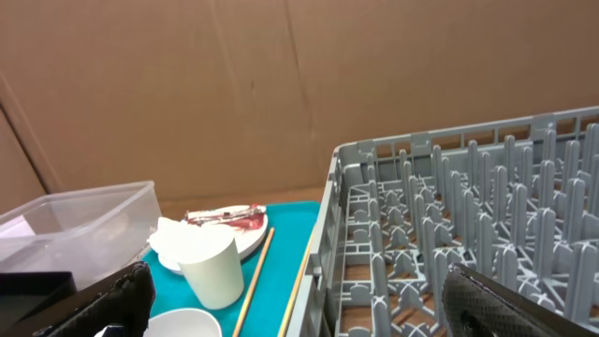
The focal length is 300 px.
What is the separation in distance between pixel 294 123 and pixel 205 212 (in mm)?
248

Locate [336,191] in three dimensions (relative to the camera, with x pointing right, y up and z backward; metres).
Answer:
(0.058, -0.035, -0.442)

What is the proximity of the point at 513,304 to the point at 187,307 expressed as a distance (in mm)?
409

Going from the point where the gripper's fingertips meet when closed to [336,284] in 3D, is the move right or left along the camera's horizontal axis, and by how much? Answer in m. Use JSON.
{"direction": "right", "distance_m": 0.044}

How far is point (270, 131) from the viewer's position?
646 mm

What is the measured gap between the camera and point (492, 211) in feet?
1.356

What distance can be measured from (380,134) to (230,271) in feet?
1.257

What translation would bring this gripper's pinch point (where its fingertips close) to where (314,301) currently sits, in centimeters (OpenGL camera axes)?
(1.5, -7.4, -15.0)

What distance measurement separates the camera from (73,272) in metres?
0.479

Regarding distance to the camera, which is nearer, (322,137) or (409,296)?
(409,296)

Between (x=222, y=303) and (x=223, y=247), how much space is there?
75 millimetres

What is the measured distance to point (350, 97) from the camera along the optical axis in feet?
1.900

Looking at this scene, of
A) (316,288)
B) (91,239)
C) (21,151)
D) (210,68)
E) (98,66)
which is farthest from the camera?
(21,151)

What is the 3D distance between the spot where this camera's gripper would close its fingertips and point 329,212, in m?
0.275

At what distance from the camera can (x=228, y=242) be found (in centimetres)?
35.9

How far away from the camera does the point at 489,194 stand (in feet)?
1.432

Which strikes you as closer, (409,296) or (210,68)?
(409,296)

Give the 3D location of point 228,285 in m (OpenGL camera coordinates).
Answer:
(-0.082, -0.142, -0.365)

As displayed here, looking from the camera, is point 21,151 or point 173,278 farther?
point 21,151

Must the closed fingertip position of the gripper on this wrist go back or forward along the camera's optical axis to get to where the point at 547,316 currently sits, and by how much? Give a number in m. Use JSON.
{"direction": "back", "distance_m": 0.033}

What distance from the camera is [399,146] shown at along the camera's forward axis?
54.4cm

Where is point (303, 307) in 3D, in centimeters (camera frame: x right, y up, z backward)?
(0.5, -10.2, -22.1)

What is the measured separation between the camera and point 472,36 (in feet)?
1.620

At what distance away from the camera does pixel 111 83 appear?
2.287ft

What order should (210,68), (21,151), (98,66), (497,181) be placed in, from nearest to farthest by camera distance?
(497,181), (210,68), (98,66), (21,151)

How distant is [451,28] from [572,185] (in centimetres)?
31.0

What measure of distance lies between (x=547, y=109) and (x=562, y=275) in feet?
1.103
